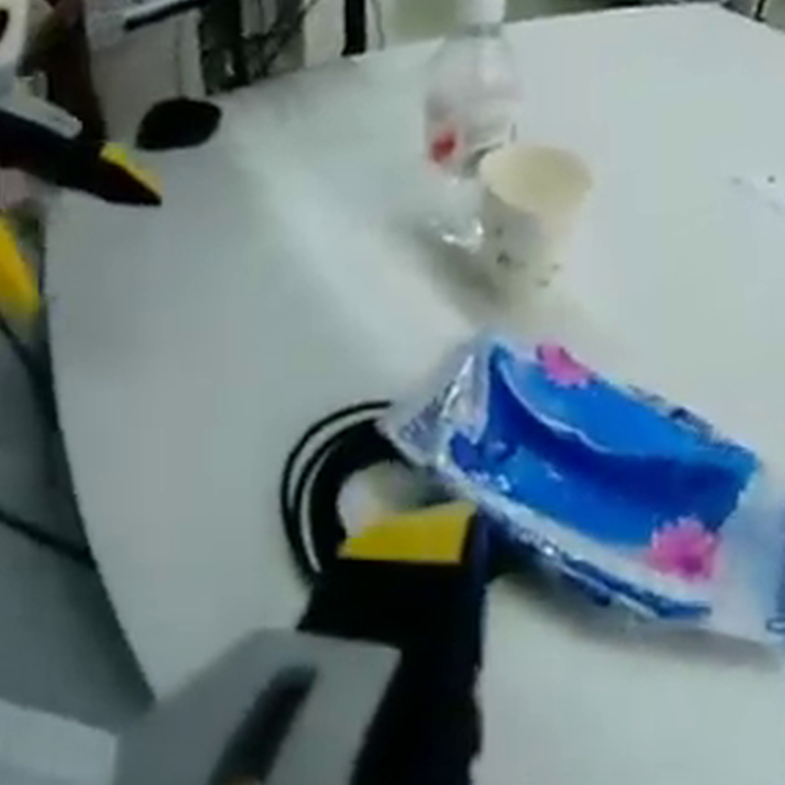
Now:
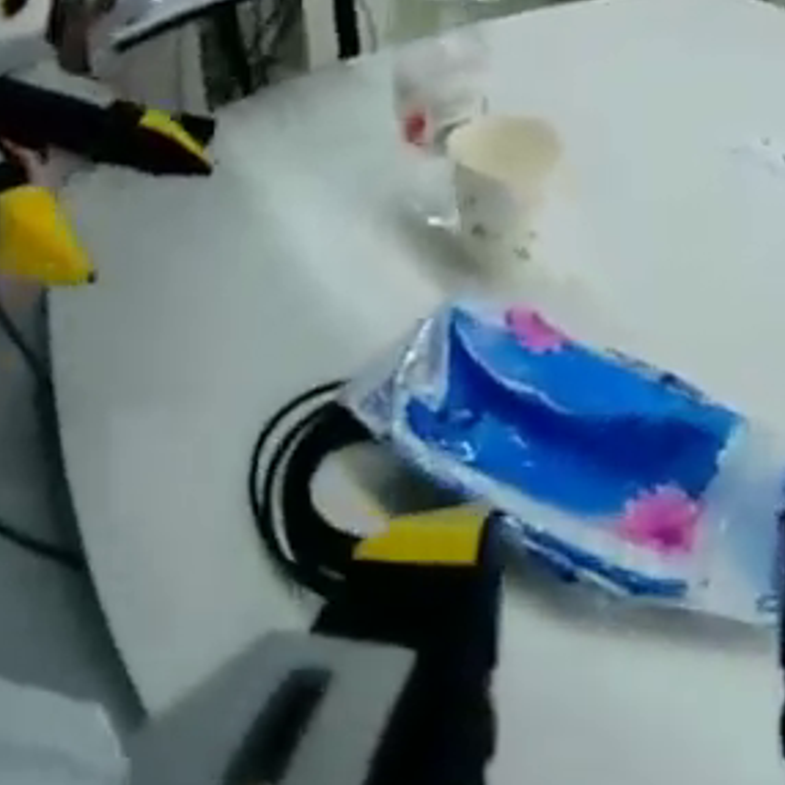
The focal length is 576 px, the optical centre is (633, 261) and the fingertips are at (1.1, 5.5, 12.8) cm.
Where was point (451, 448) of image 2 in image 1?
[491, 480]
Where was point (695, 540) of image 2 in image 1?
[714, 568]
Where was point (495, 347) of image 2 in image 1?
[528, 381]
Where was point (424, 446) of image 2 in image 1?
[466, 478]
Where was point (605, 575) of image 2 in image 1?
[636, 598]
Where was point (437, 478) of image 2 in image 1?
[479, 507]
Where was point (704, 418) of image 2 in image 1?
[729, 462]
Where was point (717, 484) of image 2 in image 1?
[734, 518]
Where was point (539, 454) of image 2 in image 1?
[574, 487]
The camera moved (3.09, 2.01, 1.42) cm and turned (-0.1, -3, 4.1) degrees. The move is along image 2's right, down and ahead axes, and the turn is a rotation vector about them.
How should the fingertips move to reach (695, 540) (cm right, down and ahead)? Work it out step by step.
Match in image 1: (714, 568)
Lens distortion: too large to triangulate
Depth ~ 19.8 cm
Right of the camera ~ 2.3 cm
Down from the camera ~ 10.5 cm
Offset = (right, down, depth) - fingertips = (2.3, 10.5, 19.8) - (1.1, 5.5, 12.8) = (1.2, 5.0, 7.0) cm
If I closed now, would that point be between the fingertips? no
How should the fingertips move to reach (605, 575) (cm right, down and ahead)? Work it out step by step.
Match in image 1: (636, 598)
Lens distortion: too large to triangulate
Depth ~ 18.6 cm
Right of the camera ~ -1.0 cm
Down from the camera ~ 11.3 cm
Offset = (right, down, depth) - fingertips = (-1.0, 11.3, 18.6) - (1.1, 5.5, 12.8) = (-2.1, 5.8, 5.8) cm
If I closed now, would that point be between the fingertips? no
